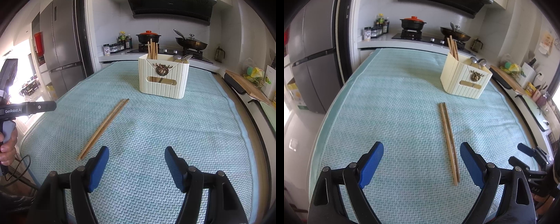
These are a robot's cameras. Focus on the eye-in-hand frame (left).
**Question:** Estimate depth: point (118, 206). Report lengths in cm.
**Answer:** 12.7 cm from the camera.

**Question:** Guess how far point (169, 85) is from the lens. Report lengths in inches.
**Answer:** 12.3 in from the camera.

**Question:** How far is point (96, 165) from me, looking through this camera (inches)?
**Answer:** Roughly 3.2 in from the viewpoint.

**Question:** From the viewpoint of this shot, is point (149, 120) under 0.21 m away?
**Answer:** no

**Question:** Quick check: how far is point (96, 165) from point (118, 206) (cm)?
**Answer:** Around 11.2 cm.

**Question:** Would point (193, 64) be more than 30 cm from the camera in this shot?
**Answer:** yes

